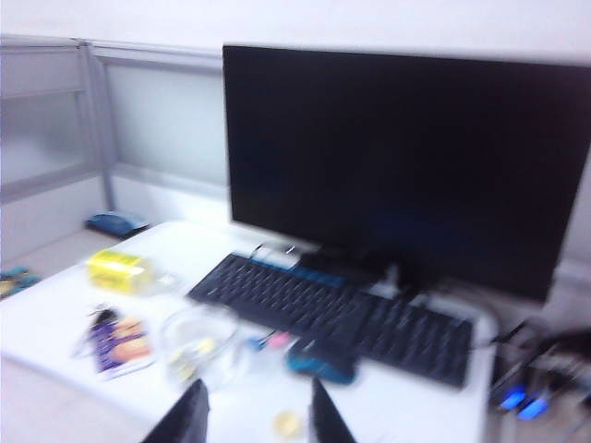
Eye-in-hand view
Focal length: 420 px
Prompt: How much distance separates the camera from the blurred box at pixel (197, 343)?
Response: 0.610 metres

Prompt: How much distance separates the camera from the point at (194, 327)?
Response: 0.649 metres

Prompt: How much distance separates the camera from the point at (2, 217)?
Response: 0.887 metres

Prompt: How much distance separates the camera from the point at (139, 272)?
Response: 0.694 metres

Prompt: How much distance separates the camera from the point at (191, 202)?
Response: 0.978 metres

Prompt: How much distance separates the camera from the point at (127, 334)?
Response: 0.617 metres

